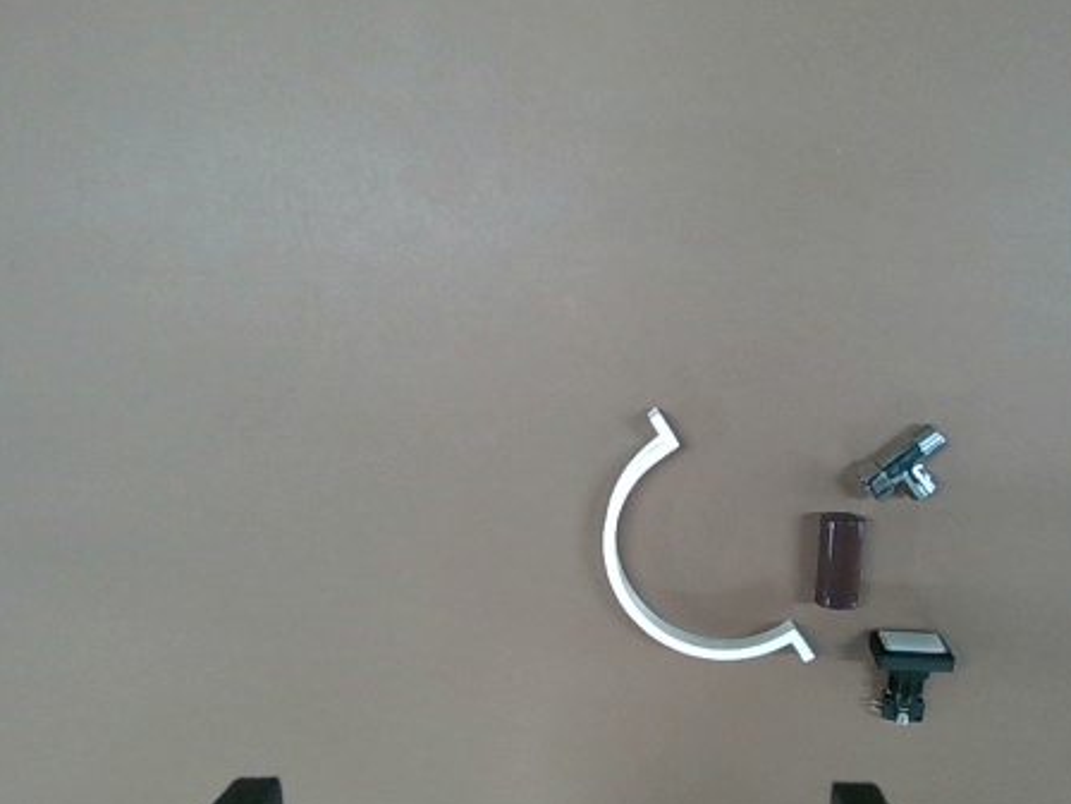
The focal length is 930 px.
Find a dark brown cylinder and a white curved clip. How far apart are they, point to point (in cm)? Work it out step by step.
Dark brown cylinder: pixel (837, 575), depth ≈ 61.8 cm
White curved clip: pixel (785, 635), depth ≈ 63.0 cm
Offset across the image ≈ 5.3 cm
Depth offset = 63.0 - 61.8 = 1.2 cm
Straight-line distance = sqrt(offset across the image^2 + depth offset^2) = sqrt(5.3^2 + 1.2^2) = 5.4 cm
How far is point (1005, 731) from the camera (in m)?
0.658
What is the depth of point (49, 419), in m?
0.644
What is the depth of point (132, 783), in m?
0.690
